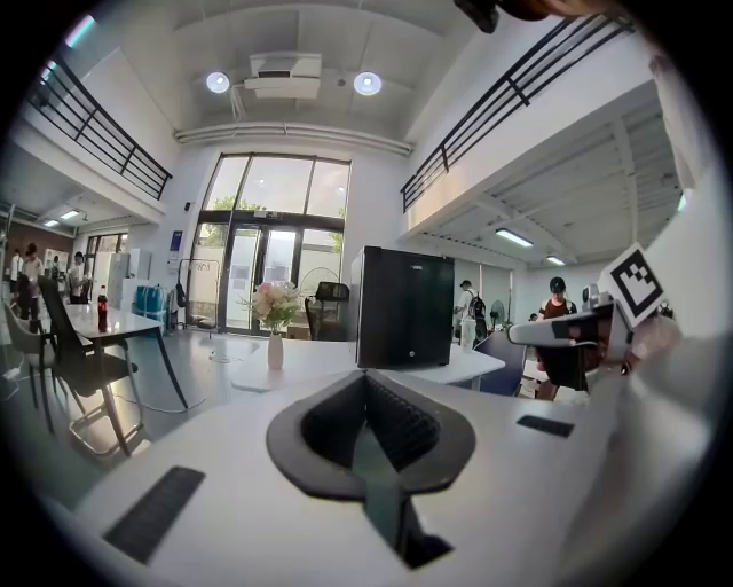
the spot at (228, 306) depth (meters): 3.15
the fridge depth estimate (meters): 0.66
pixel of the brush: No brush visible.
